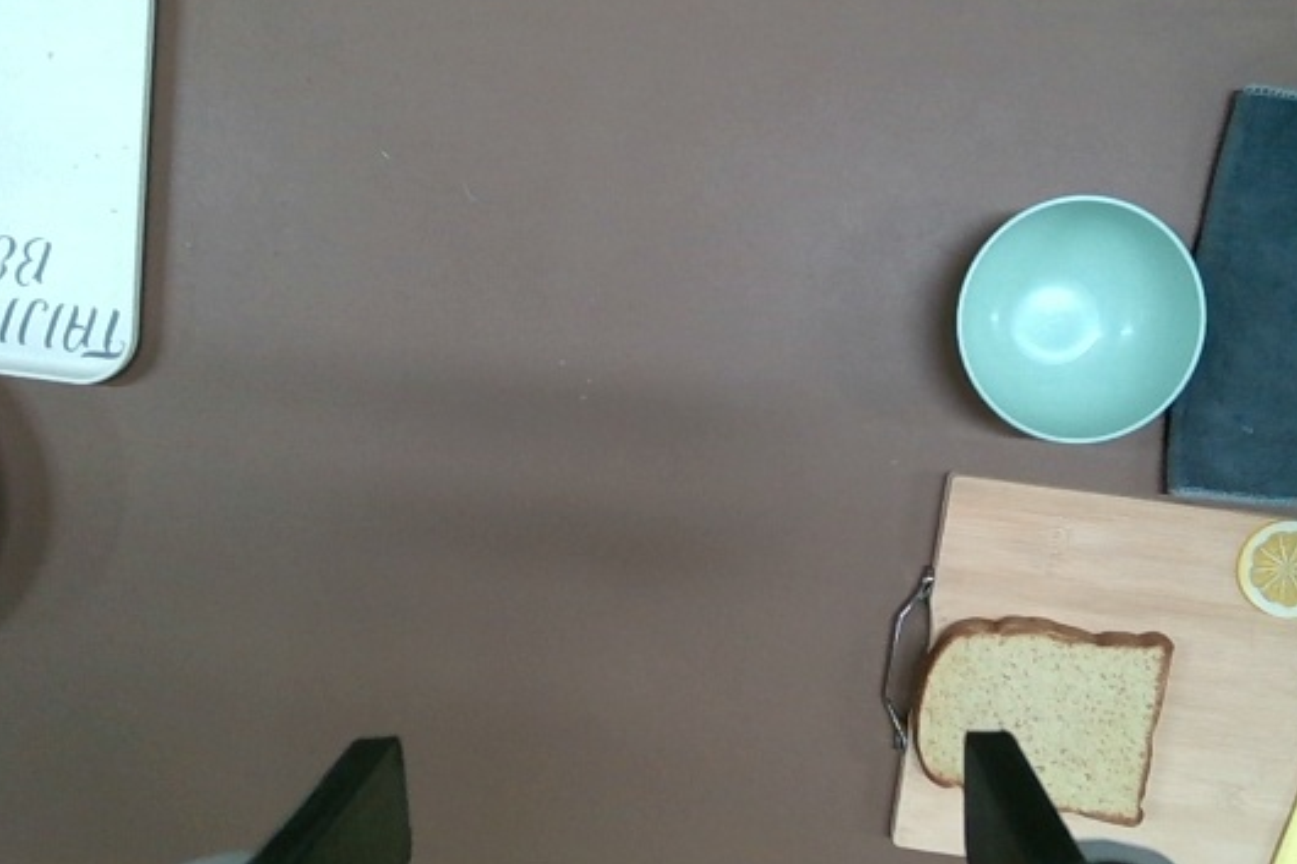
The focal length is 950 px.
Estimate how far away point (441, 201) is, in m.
0.56
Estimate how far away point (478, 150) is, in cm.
56.1
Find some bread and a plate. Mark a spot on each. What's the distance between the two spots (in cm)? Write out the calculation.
Bread: pixel (1077, 693), depth: about 55.3 cm
Plate: pixel (55, 6), depth: about 55.9 cm
Difference across the image: about 73.0 cm
Depth difference = 55.9 - 55.3 = 0.6 cm
Distance = sqrt(difference across the image^2 + depth difference^2) = sqrt(73.0^2 + 0.6^2) = 73.0 cm
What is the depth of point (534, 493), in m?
0.58
